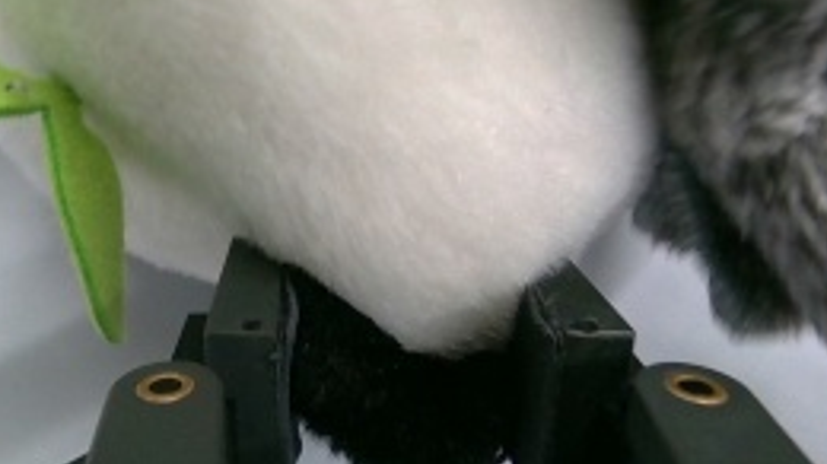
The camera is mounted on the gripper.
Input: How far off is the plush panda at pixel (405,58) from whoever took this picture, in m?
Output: 0.089 metres
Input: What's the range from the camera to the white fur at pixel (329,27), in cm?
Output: 8.3 centimetres
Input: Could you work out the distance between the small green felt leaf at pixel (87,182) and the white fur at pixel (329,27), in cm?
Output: 3.9 centimetres
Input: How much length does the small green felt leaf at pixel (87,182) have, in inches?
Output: 1.4 inches
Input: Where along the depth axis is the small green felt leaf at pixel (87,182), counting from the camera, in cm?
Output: 9.4 centimetres
